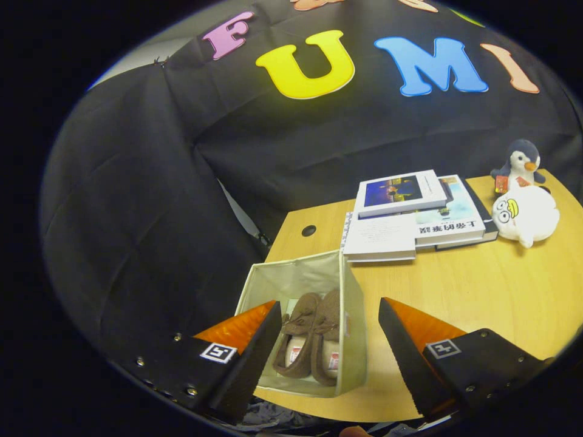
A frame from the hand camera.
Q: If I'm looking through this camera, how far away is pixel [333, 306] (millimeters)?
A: 365
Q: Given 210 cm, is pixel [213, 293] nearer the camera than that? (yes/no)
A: yes
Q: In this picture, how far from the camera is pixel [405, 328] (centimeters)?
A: 8.3
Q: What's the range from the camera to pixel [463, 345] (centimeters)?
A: 4.5
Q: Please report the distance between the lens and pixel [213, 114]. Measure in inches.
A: 29.5
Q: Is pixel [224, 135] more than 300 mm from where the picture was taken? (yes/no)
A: yes
